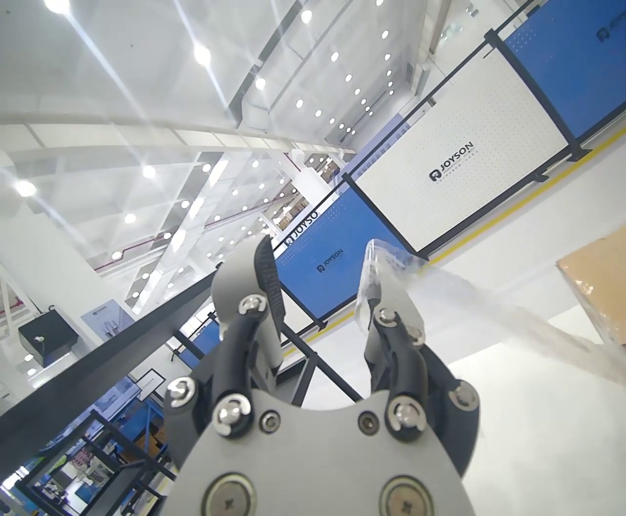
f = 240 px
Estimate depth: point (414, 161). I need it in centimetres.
approx. 196.6 cm
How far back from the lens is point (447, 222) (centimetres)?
approx. 210.1 cm
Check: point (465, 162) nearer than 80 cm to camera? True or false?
false
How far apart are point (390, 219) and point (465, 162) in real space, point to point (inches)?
approx. 29.6 in
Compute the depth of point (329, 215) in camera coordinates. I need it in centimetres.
approx. 234.7 cm
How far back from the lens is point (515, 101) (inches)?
approx. 63.3 in
